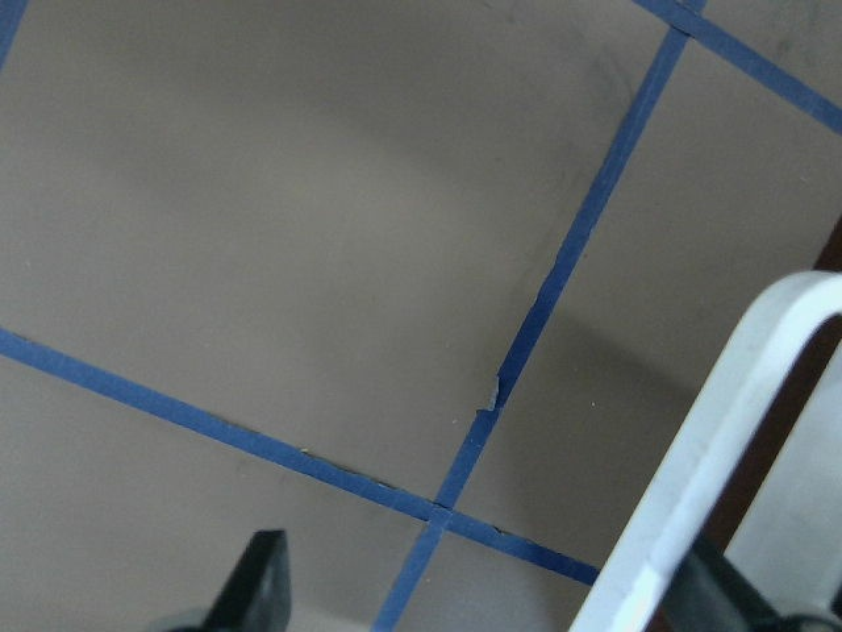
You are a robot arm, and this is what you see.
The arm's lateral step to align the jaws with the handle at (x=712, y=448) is 5.5 cm right.
